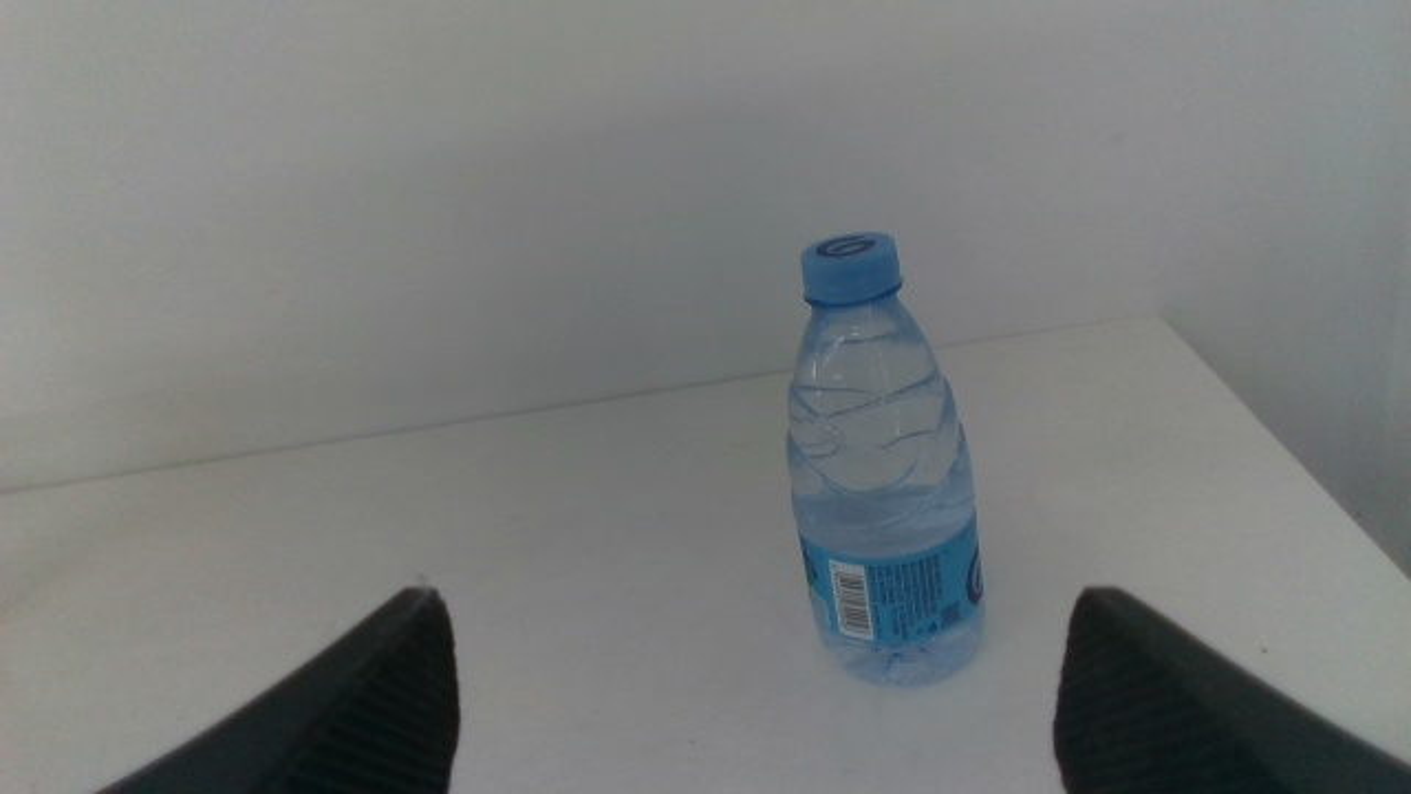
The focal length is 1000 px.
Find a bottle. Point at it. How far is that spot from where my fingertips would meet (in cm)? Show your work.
Where the fingertips would meet: at (761, 661), depth ≈ 11.9 cm
Bottle: at (878, 453), depth ≈ 33.0 cm
Forward = object depth - fingertip depth = 33.0 - 11.9 = 21.1 cm
Right of the fingertips ≈ 5.1 cm
Down from the fingertips ≈ -1.2 cm
Straight-line distance = √(forward² + right² + down²) = √(21.1² + 5.1² + (-1.2)²) = 21.7 cm
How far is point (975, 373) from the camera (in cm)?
58.9
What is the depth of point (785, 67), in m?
0.564
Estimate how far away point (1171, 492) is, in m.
0.451
